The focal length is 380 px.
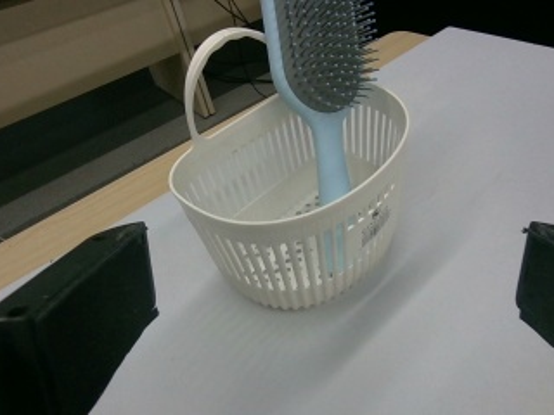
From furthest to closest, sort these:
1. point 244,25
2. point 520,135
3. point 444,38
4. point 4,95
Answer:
point 244,25 > point 4,95 > point 444,38 > point 520,135

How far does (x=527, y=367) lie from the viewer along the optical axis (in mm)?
217

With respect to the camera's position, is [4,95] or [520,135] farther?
[4,95]

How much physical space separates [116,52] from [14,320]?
65.59 inches

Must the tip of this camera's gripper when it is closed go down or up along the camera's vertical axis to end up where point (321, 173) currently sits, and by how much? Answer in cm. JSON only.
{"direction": "up", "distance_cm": 3.1}

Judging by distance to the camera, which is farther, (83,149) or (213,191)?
(83,149)

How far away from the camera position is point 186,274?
0.31 metres

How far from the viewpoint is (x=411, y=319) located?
253 millimetres

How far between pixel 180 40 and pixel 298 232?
1662 mm

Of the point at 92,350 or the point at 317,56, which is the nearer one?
the point at 92,350

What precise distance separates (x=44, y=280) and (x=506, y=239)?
31.1 cm

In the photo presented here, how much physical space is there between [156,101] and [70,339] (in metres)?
2.18

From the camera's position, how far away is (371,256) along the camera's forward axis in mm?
259

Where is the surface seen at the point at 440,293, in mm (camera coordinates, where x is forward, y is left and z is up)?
(263, -118, -62)

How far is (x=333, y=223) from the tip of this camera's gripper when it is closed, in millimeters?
90

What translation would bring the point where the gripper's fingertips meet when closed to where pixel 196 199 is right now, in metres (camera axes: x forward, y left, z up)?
(0.144, 0.071, 0.013)

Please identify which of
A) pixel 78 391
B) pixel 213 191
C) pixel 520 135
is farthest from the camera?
pixel 520 135

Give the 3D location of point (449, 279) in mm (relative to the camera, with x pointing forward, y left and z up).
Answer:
(269, -128, -53)

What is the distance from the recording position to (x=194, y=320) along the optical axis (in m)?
0.28

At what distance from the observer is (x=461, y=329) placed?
0.793 ft

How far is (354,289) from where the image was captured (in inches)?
10.88

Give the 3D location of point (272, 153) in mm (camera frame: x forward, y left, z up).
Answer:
(302, 3, 44)

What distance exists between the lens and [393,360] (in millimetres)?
235

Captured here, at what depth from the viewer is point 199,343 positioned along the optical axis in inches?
10.52

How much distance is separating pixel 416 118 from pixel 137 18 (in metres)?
1.41

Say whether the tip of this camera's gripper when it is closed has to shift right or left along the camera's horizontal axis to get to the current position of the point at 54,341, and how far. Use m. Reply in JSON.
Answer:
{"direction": "left", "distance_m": 0.052}

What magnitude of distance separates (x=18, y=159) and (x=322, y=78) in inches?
79.67
